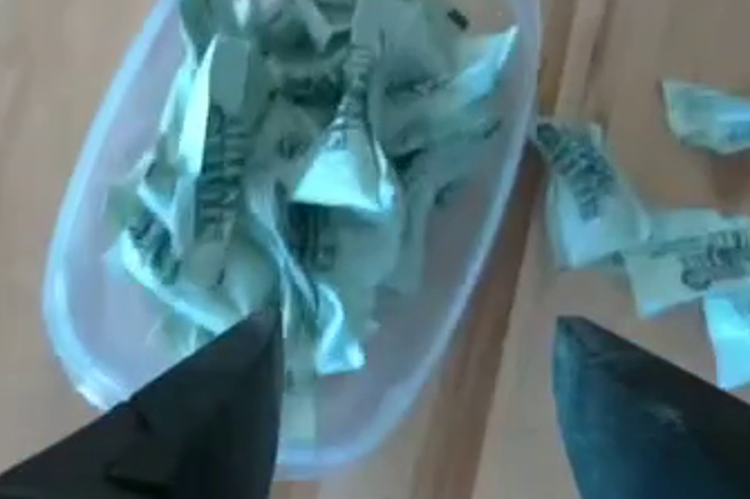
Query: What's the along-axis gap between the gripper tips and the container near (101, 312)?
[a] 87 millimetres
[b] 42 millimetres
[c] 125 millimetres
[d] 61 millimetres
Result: a
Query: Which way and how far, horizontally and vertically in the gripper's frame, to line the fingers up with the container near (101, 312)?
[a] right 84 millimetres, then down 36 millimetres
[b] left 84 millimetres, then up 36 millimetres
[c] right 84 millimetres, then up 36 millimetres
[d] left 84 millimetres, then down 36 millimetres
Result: d
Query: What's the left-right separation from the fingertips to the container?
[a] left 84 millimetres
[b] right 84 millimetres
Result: a
